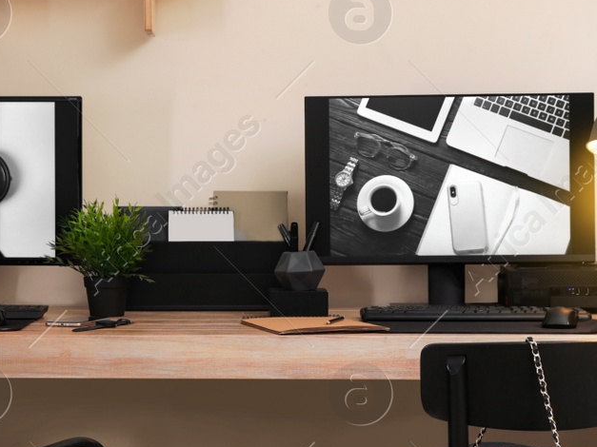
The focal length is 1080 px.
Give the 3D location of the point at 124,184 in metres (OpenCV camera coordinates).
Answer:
(-0.42, -0.10, 2.57)

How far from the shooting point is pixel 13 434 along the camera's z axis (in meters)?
2.56

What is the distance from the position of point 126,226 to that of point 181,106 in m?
0.42

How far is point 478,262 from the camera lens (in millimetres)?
2470

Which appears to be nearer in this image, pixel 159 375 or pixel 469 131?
pixel 159 375

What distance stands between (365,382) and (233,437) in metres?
0.34

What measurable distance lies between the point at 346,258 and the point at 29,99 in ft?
2.61

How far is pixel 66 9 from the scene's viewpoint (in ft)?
8.37

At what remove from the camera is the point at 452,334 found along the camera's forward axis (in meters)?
2.13

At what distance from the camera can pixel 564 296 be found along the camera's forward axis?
241 cm

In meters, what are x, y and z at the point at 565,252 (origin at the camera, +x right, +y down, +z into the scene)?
(0.58, 0.06, 2.47)

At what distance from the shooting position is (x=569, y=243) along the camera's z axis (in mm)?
2469

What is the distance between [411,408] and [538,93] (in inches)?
31.2

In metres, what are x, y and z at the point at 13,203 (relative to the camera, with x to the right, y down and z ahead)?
(-0.64, -0.05, 2.38)

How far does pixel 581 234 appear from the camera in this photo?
2.47 metres

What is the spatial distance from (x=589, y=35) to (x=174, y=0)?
98 cm

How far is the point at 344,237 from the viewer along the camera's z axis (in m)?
2.46

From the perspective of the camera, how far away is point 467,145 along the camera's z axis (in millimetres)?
2459

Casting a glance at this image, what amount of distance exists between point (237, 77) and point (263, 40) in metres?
0.11
